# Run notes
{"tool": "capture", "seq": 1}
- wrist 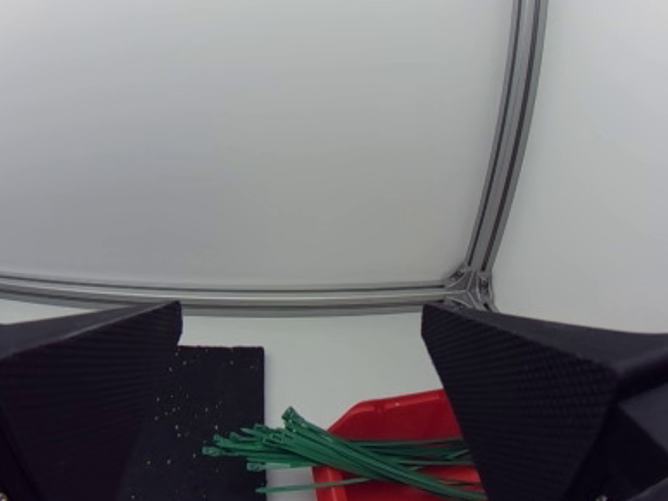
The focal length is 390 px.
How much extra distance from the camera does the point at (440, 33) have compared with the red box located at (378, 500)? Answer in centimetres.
The point at (440, 33) is 10.3 centimeters farther back.
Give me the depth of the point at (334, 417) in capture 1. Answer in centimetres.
About 48.3 centimeters.
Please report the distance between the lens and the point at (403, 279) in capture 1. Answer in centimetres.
It's roughly 69.8 centimeters from the lens.
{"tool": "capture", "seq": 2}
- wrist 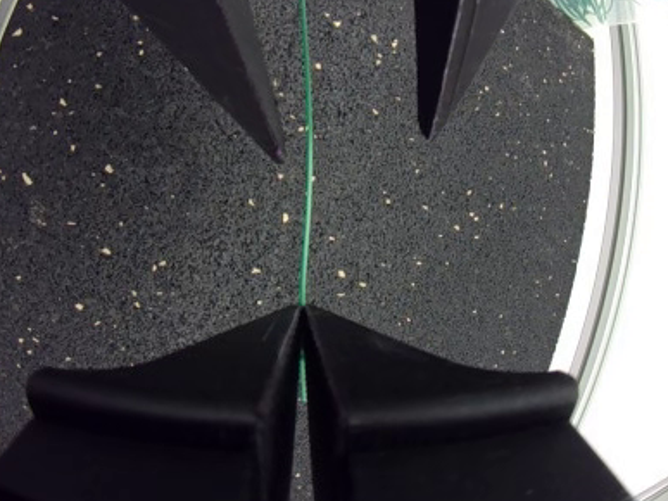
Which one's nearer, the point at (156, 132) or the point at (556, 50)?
The point at (156, 132).
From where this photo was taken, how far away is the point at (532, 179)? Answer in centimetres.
Its depth is about 35.3 centimeters.
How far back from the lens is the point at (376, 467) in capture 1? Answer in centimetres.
It's about 36.2 centimeters away.
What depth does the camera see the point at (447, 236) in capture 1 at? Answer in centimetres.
The camera is 66.4 centimeters from the point at (447, 236) in capture 1.
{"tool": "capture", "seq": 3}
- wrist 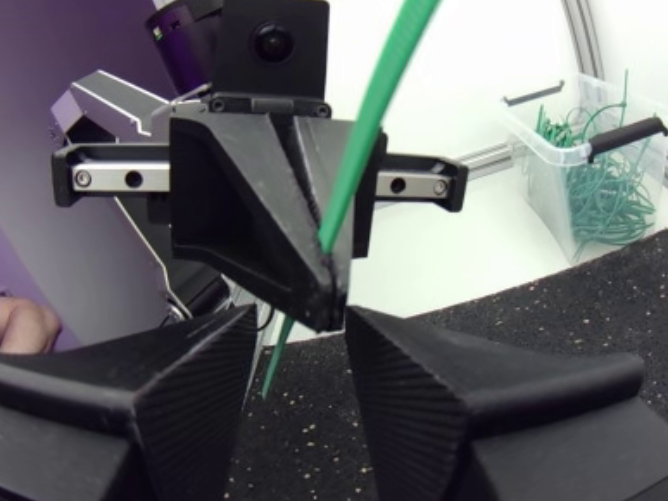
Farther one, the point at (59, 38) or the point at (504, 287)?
The point at (59, 38), it's more distant.
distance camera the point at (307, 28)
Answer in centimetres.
Maybe 14.3 centimeters.
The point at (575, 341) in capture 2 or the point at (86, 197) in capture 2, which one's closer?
It looks like the point at (86, 197) in capture 2 is nearer.
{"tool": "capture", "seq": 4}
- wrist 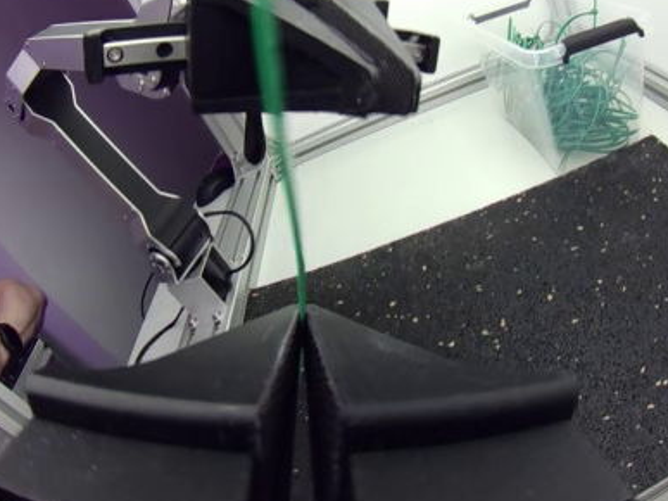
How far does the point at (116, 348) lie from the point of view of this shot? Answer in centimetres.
Looks like 142.0 centimeters.
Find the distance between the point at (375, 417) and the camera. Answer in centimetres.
It's about 4.1 centimeters away.
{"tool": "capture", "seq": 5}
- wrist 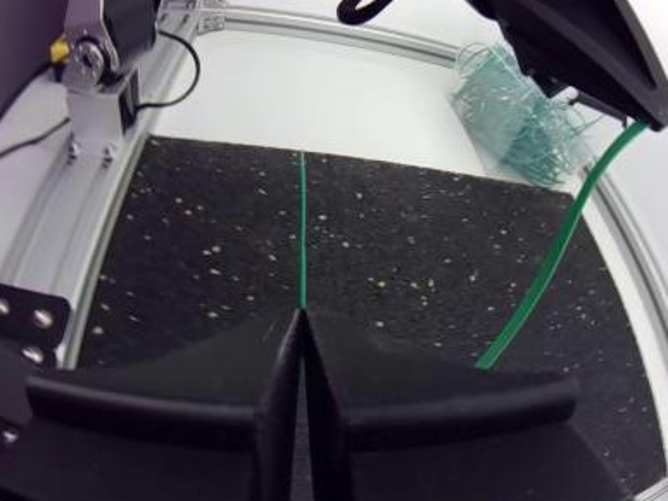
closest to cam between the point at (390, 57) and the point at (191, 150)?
I'd say the point at (191, 150).
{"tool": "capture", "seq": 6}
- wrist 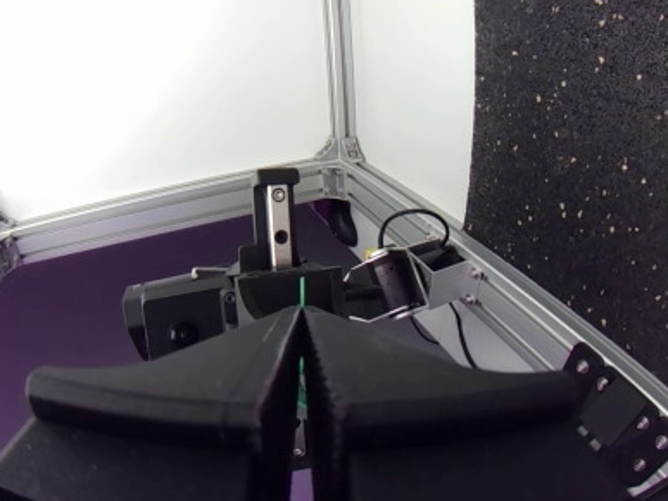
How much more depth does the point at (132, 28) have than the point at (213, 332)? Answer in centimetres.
That's about 33.5 centimeters.
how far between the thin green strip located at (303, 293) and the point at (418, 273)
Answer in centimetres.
That's roughly 31.4 centimeters.
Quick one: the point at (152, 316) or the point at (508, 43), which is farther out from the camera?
The more distant is the point at (508, 43).
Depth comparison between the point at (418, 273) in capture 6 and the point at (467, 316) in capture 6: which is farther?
The point at (467, 316) in capture 6 is the farther one.
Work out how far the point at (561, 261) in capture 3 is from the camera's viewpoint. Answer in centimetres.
Its depth is about 45.9 centimeters.
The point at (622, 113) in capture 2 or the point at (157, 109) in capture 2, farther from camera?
The point at (622, 113) in capture 2 is the more distant one.
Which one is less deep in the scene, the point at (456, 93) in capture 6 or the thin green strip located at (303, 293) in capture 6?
The thin green strip located at (303, 293) in capture 6, by the look of it.
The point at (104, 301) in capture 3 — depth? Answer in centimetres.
About 142.9 centimeters from the camera.
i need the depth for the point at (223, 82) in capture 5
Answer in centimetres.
Looks like 49.9 centimeters.
